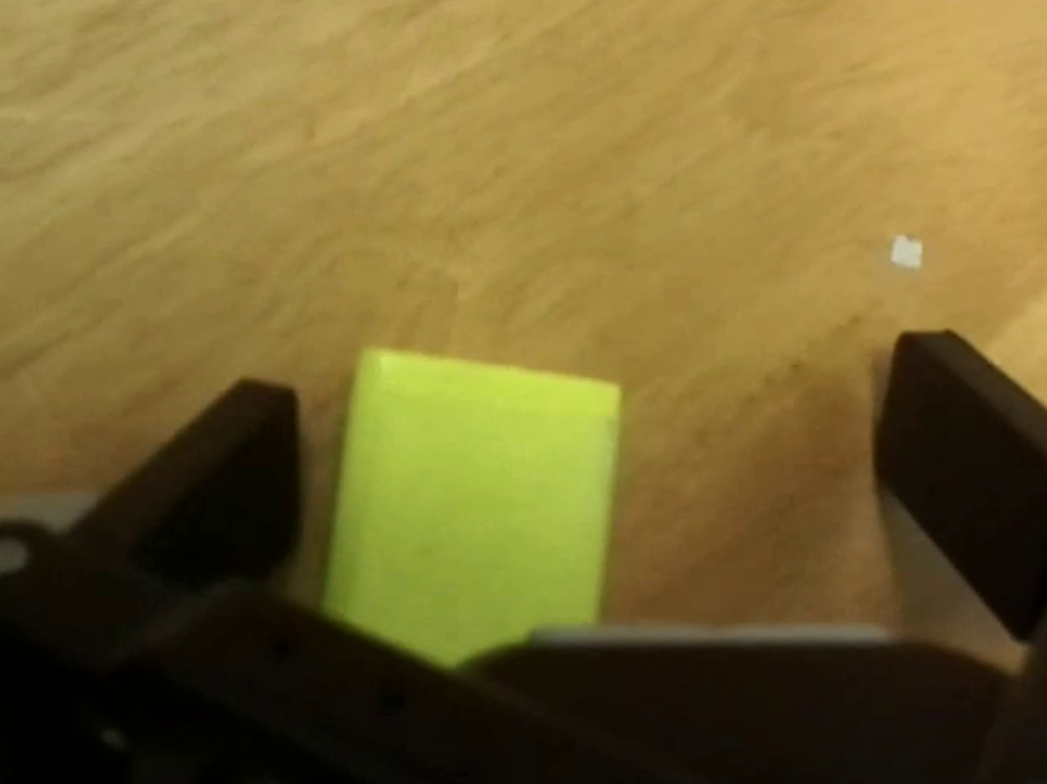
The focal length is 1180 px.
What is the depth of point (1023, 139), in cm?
17.0
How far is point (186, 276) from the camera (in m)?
0.148
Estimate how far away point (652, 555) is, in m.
0.156
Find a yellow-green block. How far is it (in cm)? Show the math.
Pixel: (473, 505)
Opposite edges: (338, 496), (606, 533)
Apparent size = √((606 - 338)² + (533 - 496)²) = 271 px
Actual size ≈ 3.2 cm
Depth = focal length · actual size / apparent size = 1180 · 3.2 / 271 = 13.9 cm
